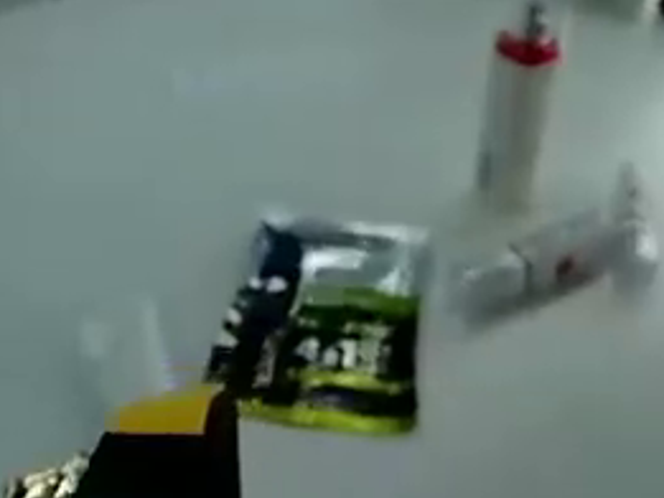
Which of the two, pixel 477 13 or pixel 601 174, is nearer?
pixel 601 174

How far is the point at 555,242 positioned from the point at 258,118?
12.15 inches

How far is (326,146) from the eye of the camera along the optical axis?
0.464 metres

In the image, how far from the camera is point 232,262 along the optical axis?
0.356 metres

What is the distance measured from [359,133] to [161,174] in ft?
0.594

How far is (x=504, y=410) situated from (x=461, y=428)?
2.6 centimetres

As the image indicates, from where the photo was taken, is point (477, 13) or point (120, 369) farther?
point (477, 13)

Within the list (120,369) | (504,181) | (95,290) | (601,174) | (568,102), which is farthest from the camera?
(568,102)

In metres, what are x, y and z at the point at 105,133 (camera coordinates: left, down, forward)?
(0.229, -0.098, 0.489)

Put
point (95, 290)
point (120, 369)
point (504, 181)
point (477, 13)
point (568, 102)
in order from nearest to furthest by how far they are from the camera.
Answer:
point (120, 369) → point (95, 290) → point (504, 181) → point (568, 102) → point (477, 13)

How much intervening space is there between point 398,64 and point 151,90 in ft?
0.946

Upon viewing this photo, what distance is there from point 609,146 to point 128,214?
43.4cm

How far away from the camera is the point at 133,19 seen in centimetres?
76.0

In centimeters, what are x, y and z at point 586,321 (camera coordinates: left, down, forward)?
(-15.1, 4.8, 30.1)

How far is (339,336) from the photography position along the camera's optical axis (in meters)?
0.302

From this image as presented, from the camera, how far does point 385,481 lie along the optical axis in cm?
23.9

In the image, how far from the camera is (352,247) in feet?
1.184

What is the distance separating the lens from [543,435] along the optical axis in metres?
0.247

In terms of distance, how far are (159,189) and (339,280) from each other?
0.179 meters

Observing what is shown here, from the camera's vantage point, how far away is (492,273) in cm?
30.8

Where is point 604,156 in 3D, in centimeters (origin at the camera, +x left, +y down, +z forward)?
(-24.7, -8.3, 44.4)

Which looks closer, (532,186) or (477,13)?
(532,186)

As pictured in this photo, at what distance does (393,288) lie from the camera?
328 millimetres
